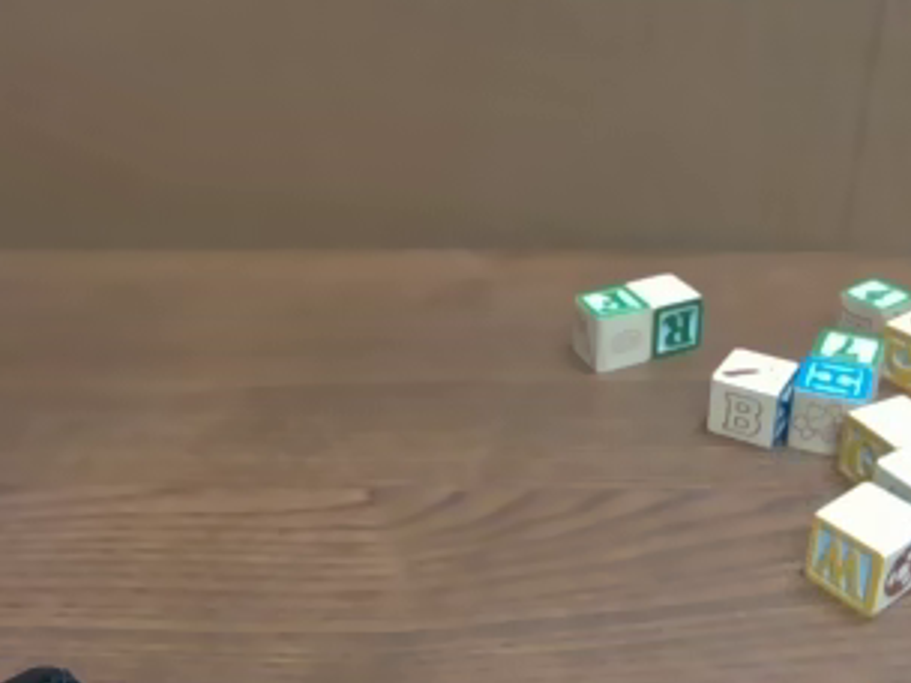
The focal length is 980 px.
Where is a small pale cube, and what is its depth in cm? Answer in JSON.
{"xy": [870, 540], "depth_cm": 32.9}
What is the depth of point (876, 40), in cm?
56.1
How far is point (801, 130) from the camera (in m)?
0.59
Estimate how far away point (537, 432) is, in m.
0.44
